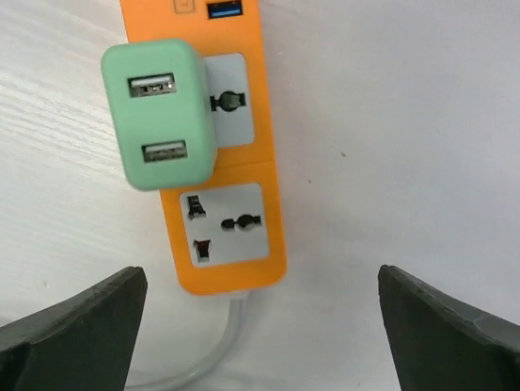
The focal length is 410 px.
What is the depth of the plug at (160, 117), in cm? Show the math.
Actual size ≈ 3.9 cm
Edge pixels: (149, 42), (172, 188)
Size in pixels = √((172 - 149)² + (188 - 42)²) = 148 px
Distance from the camera = focal length · actual size / size in pixels = 410 · 3.9 / 148 = 10.8 cm
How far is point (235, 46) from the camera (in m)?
0.15
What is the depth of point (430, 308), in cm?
10.3
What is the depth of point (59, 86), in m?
0.18
